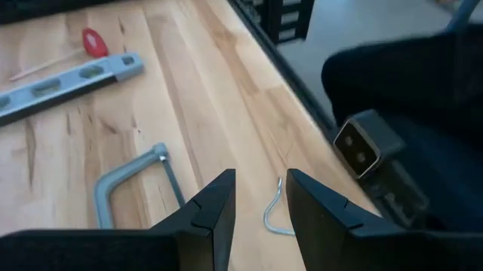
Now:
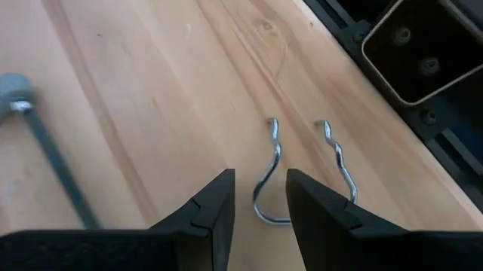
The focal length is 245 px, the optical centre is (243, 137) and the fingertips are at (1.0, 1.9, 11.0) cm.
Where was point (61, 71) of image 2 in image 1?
[179, 142]
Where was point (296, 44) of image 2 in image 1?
[299, 138]
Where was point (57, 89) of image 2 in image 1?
[176, 150]
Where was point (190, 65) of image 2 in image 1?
[240, 143]
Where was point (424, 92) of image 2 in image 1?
[362, 171]
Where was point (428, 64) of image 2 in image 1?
[360, 156]
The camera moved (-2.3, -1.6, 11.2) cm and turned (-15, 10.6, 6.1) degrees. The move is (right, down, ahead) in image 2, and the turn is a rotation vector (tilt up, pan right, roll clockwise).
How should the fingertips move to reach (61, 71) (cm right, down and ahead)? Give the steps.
In image 1: (179, 142)
Lens distortion: small
Without the rotation = (179, 142) rotated by (15, -10.6, -6.1) degrees = (122, 85)
Parallax in x = 122 - 61 = 61 px
Pixels from centre = 122 - 243 = -121 px
Depth = (focal length * move right - pixels from centre * move ahead) / parallax = (245 * (-2.3) - (-121) * 11.2) / 61 = (-563.5 - (-1355.2)) / 61 = 791.7 / 61 = 13.0 cm
Right of the camera ≈ -9.8 cm
Down from the camera ≈ -3.6 cm
Offset = (right, down, depth) - fingertips = (-9.8, -3.6, 13.0) - (1.0, 1.9, 11.0) = (-10.8, -5.5, 2.0) cm
Would the fingertips close on that exact spot? no
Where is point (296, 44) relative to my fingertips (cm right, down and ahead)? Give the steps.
In image 1: (299, 138)
Lens distortion: small
Without the rotation = (299, 138) rotated by (15, -10.6, -6.1) degrees = (250, 69)
Parallax in x = 250 - 296 = -46 px
Pixels from centre = 250 - 243 = 7 px
Depth = (focal length * move right - pixels from centre * move ahead) / parallax = (245 * (-2.3) - 7 * 11.2) / (-46) = (-563.5 - 78.4) / (-46) = -641.9 / (-46) = 14.0 cm
Right of the camera = (x - centre x) * depth / focal length = (296 - 243) * 14.0 / 245 = 3.0 cm
Down from the camera = (y - centre y) * depth / focal length = (44 - 137) * 14.0 / 245 = -5.3 cm
Offset = (right, down, depth) - fingertips = (3.0, -5.3, 14.0) - (1.0, 1.9, 11.0) = (2.0, -7.2, 3.0) cm
Would the fingertips close on that exact spot? no
